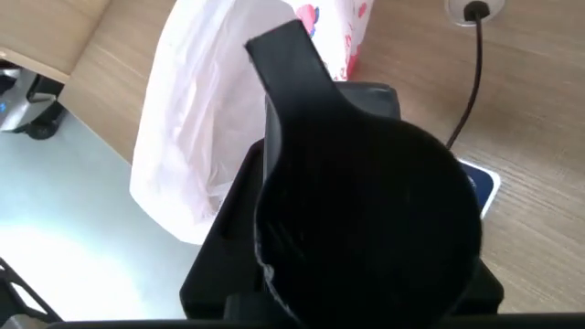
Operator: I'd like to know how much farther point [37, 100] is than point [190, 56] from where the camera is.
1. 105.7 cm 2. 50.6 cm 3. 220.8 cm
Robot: 1
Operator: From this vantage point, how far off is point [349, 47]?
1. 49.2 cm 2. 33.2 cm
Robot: 2
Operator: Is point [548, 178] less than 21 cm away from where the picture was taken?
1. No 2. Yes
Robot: 1
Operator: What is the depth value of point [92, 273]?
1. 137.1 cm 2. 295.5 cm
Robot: 1
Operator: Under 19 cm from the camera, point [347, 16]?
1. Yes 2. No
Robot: 2
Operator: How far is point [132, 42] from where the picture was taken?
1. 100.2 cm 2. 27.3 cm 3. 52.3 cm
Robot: 3
